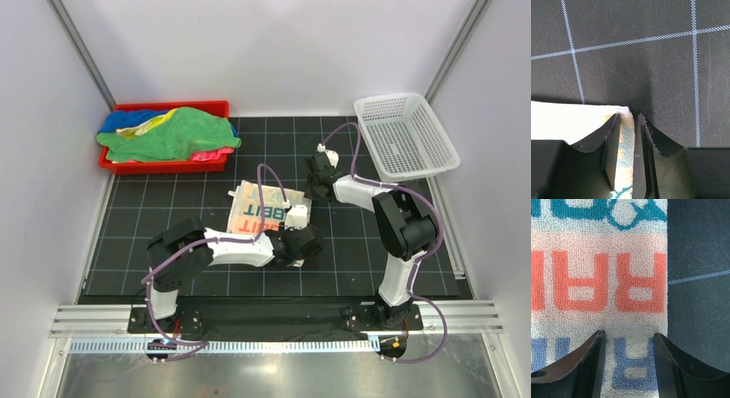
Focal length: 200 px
Identify whether the flat towel near 571,266 is left or right of the gripper in the image. Left.
how much further forward from the gripper tips to the flat towel near 571,266
Spell it out. Thirty millimetres.
